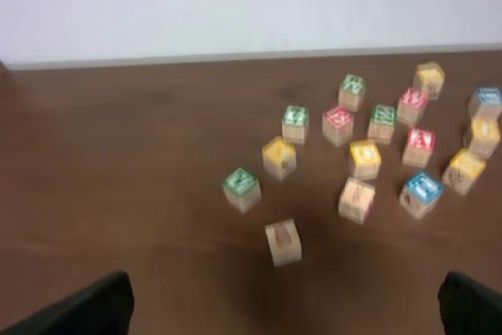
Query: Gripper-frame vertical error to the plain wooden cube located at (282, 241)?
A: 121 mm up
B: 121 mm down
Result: B: 121 mm down
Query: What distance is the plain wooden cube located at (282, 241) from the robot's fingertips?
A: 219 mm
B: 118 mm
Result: A: 219 mm
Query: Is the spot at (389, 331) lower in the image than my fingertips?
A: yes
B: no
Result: A: yes
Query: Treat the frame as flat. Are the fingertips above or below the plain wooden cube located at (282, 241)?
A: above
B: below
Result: B: below
